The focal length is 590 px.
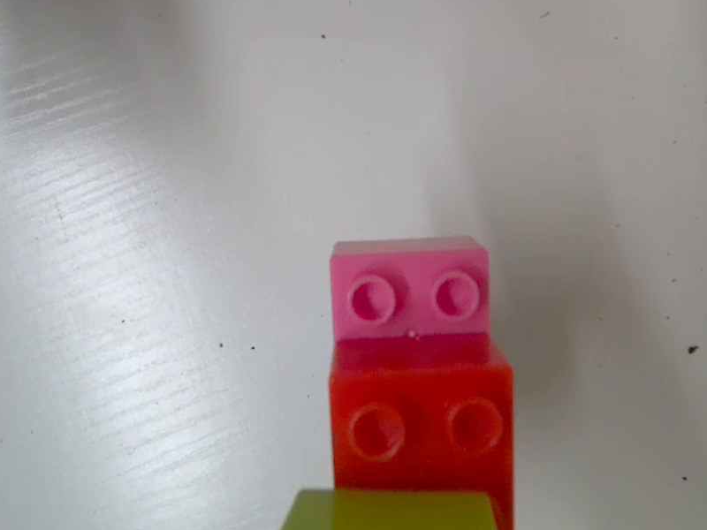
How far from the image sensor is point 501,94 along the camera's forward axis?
209mm

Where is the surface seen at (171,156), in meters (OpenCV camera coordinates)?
(-0.063, -0.035, 0.210)

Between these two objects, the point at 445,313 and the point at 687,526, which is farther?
the point at 687,526

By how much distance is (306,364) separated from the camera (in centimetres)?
21.9

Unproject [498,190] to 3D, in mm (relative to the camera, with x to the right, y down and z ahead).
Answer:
(53, -25, 213)

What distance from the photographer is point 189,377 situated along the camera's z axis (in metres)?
0.219

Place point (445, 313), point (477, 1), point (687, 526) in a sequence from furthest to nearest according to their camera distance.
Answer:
point (687, 526) > point (477, 1) > point (445, 313)

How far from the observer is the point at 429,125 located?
0.210 meters

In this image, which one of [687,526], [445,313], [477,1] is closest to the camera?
[445,313]

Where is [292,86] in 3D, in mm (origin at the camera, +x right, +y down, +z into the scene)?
(-21, -58, 208)

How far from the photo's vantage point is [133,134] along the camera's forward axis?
20.9 centimetres

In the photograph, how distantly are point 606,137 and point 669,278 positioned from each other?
5.5cm

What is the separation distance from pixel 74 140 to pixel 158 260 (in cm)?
4.8

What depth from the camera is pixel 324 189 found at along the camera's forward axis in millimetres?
212

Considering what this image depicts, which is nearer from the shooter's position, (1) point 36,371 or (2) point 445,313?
(2) point 445,313

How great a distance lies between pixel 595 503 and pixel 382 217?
0.132m

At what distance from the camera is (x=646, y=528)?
0.749 ft

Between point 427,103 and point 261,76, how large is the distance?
0.059m

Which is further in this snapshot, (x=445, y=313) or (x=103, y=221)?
(x=103, y=221)

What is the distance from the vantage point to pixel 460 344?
103 millimetres

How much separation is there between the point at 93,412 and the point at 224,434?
0.048 meters

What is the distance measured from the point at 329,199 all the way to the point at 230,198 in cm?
3.5

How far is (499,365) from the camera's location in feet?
0.315
